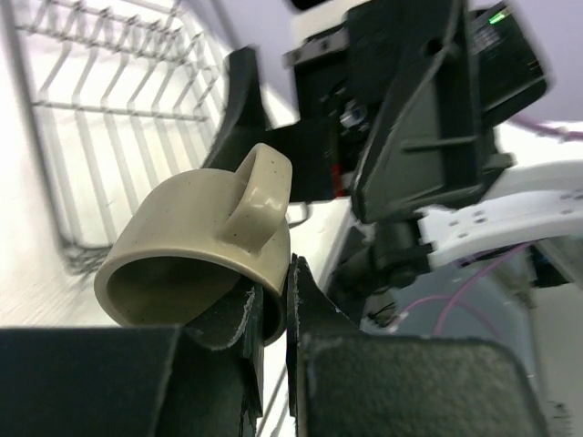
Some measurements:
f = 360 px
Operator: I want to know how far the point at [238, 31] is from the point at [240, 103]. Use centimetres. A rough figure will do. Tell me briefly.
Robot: Looks like 56 centimeters.
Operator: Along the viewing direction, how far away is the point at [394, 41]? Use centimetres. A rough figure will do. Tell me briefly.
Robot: Roughly 17 centimeters from the viewpoint.
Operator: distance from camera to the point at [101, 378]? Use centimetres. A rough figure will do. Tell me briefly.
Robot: About 3 centimeters from the camera.
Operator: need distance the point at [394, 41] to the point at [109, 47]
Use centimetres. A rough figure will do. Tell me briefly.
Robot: 46 centimeters or so.
